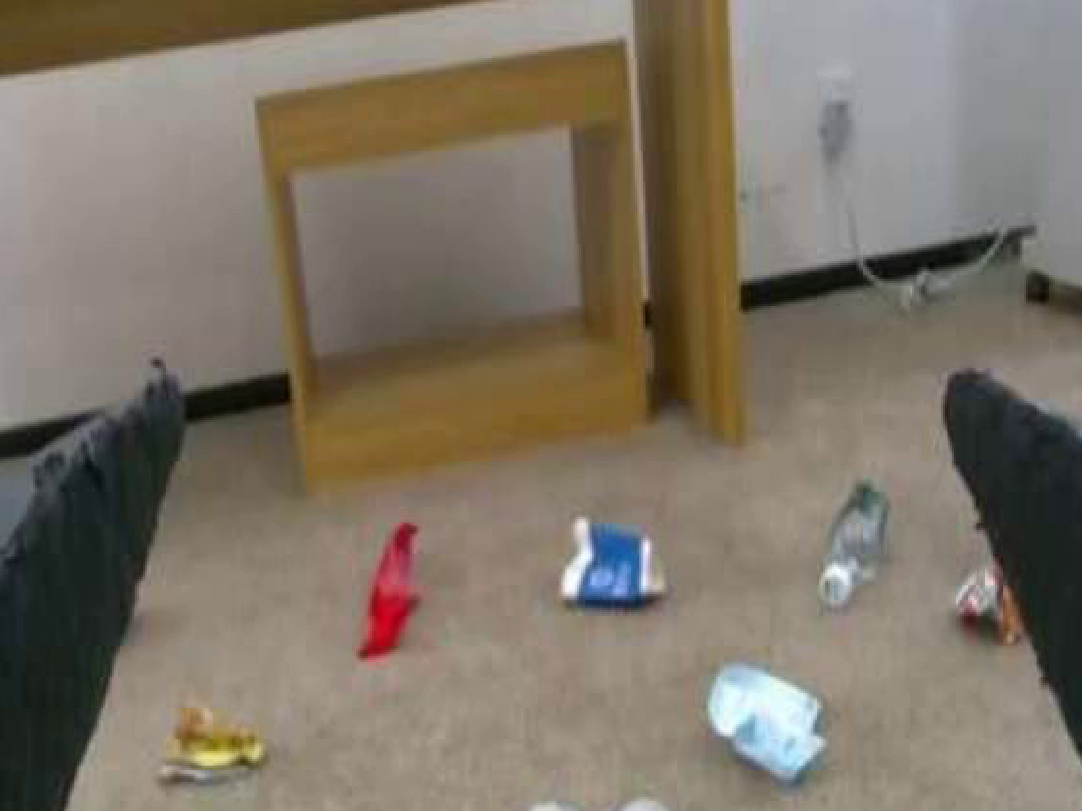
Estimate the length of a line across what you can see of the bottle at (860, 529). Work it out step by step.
Actual size ≈ 14.3 cm
Edge pixels: (842, 606), (871, 484)
Size in the image = √((871 − 842)² + (606 − 484)²) = 125 px
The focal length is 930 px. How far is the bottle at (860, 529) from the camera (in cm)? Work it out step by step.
Depth = focal length × actual size / size in the image = 930 × 14.3 / 125 = 106.4 cm
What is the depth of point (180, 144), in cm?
182.0
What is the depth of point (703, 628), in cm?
102.1
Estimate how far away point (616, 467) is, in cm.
141.3
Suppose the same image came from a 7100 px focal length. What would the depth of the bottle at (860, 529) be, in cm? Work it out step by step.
Depth = focal length × actual size / size in the image = 7100 × 14.3 / 125 = 812.2 cm
